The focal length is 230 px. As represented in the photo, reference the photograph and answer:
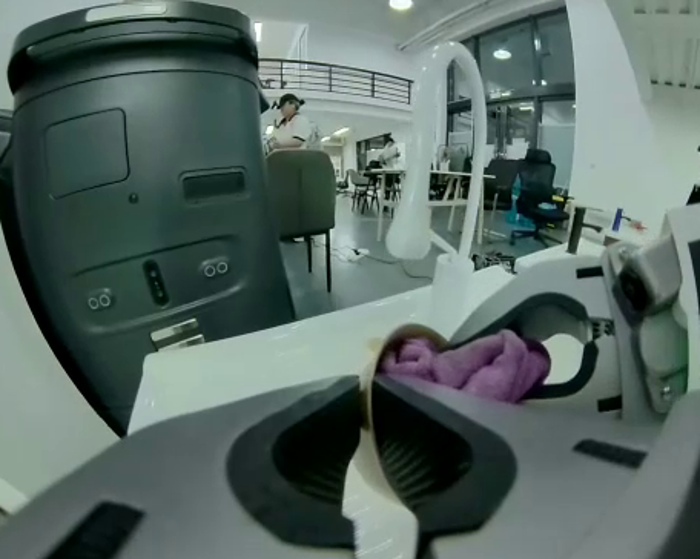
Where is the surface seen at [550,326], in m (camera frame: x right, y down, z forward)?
(0.125, 0.032, 0.116)

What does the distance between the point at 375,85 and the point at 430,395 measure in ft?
20.867

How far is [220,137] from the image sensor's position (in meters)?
0.349

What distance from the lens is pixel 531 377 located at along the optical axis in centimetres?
9.7

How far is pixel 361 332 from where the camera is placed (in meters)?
0.337

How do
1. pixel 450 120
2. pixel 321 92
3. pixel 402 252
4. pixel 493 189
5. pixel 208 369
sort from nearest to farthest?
1. pixel 402 252
2. pixel 208 369
3. pixel 493 189
4. pixel 321 92
5. pixel 450 120

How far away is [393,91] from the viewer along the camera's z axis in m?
4.653

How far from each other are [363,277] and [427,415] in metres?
1.577

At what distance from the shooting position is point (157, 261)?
13.58 inches

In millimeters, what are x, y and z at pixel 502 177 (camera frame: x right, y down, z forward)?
(1781, -1176, 2228)

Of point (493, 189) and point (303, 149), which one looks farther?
point (493, 189)

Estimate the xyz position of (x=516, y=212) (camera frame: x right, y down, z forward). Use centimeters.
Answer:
(195.7, -76.5, 227.3)

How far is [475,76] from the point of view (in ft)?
0.507

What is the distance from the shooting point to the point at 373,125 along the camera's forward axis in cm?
485.1

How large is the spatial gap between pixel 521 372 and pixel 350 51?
248.03 inches

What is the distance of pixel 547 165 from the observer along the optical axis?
2.012m

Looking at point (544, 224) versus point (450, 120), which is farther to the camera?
point (450, 120)

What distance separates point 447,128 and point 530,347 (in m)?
6.257

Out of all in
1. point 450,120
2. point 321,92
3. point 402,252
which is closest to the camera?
point 402,252

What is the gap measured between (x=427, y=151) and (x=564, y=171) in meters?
4.976

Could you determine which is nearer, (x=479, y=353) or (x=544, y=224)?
(x=479, y=353)

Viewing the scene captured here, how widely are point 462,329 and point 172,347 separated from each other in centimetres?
51.3

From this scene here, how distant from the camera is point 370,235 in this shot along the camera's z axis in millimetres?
2459
